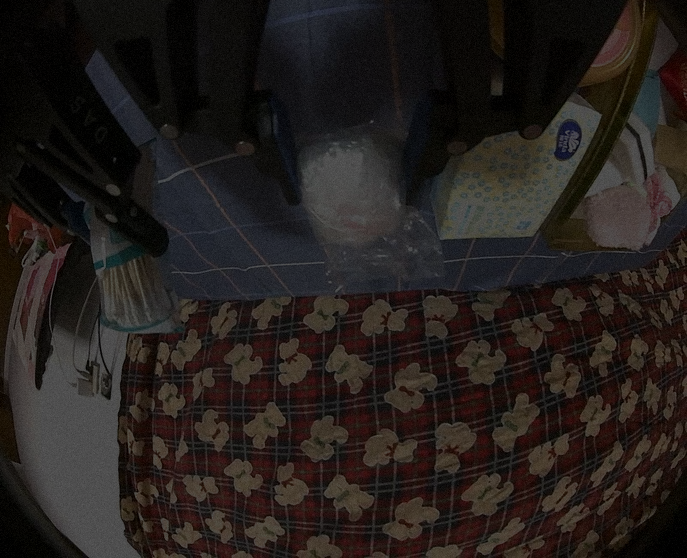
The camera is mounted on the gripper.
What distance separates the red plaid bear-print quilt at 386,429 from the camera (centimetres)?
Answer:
31.1
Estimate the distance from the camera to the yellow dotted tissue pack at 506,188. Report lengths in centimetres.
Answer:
14.0
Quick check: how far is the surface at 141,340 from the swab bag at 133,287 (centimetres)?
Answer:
48.6
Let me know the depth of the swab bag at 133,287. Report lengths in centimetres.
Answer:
11.1
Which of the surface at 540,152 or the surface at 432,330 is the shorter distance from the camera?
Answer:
surface at 540,152
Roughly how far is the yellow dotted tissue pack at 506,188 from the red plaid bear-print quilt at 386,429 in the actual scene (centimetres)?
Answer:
32.9
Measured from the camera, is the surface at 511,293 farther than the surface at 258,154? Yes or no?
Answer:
Yes.
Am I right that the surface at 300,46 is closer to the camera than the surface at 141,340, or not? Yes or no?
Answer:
Yes.
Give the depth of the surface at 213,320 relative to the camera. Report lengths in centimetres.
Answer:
45.8
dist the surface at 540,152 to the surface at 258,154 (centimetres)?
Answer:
14.6
